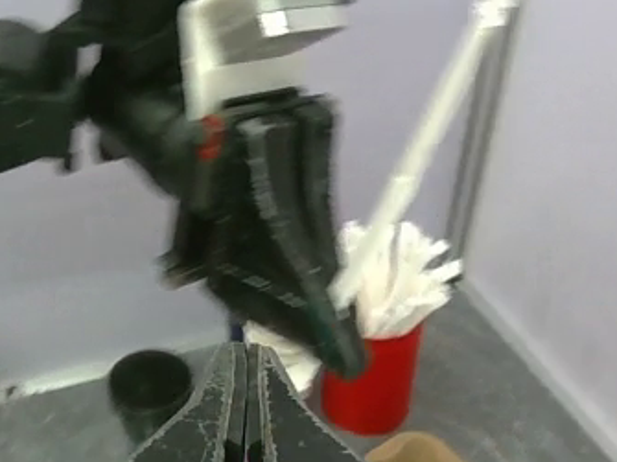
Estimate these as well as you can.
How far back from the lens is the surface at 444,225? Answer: Approximately 42.2 inches
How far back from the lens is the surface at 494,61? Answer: Approximately 36.2 inches
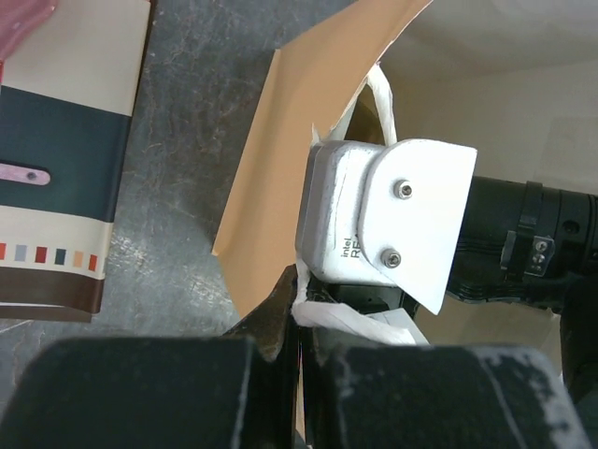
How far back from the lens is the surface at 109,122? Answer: Approximately 12.0 inches
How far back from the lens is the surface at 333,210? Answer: Approximately 4.1 inches
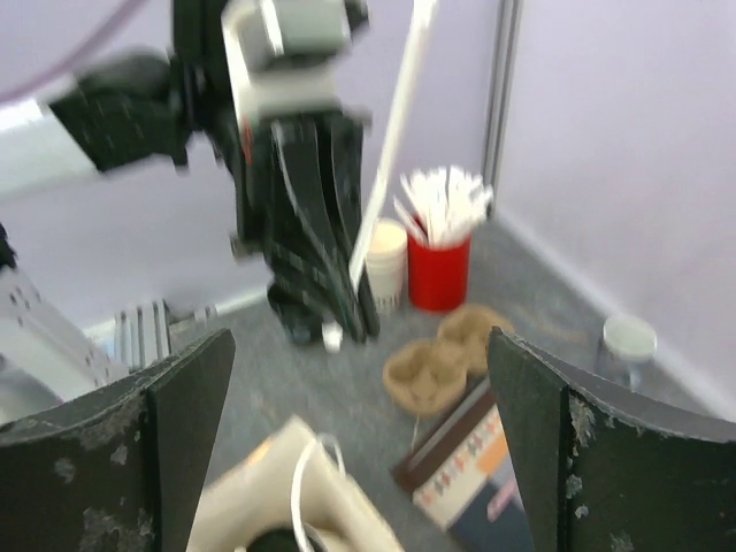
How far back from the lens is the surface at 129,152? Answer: Approximately 11.9 inches
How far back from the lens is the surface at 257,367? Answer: Approximately 29.2 inches
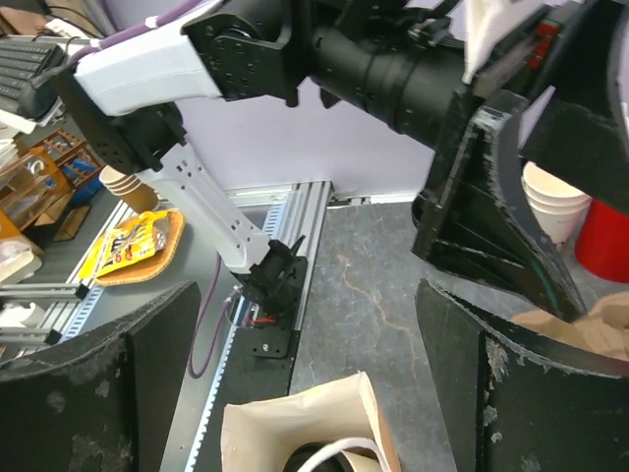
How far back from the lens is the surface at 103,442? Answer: Approximately 3.2 inches
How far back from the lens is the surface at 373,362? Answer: Approximately 22.4 inches
